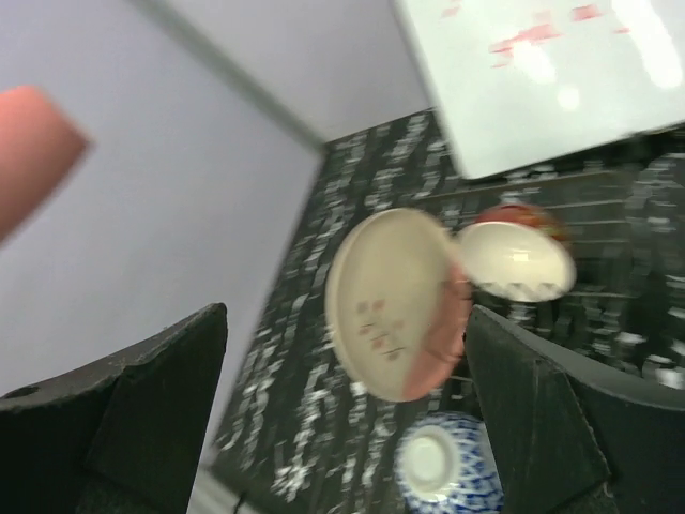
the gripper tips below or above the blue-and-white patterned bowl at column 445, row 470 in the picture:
Above
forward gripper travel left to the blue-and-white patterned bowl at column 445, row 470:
20 mm
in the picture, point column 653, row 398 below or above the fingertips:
Below
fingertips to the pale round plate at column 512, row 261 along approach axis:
195 mm
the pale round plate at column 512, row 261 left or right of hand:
Right
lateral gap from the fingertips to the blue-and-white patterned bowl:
94 mm to the right
